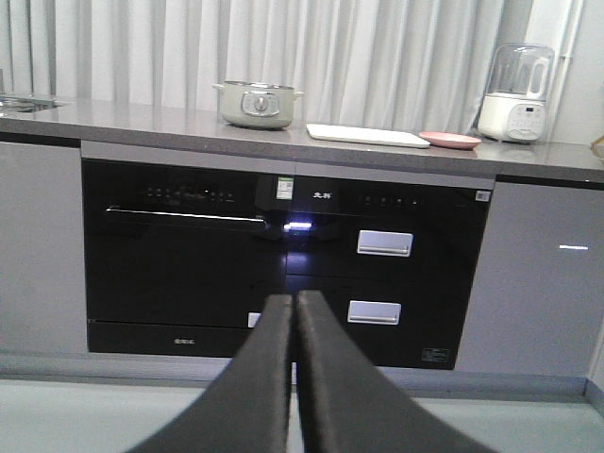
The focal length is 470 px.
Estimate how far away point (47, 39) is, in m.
1.803
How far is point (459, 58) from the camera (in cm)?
186.3
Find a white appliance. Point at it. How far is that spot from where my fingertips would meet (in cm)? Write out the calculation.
Where the fingertips would meet: pixel (291, 322), depth ≈ 12.0 cm
White appliance: pixel (512, 113), depth ≈ 173.3 cm
Ahead = object depth - fingertip depth = 173.3 - 12.0 = 161.3 cm
Right of the fingertips ≈ 82.1 cm
Down from the fingertips ≈ -37.2 cm
Distance = √(ahead² + right² + down²) = √(161.3² + 82.1² + (-37.2)²) = 184.8 cm
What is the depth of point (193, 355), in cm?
149.6
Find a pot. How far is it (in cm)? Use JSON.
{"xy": [260, 106], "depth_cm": 144.5}
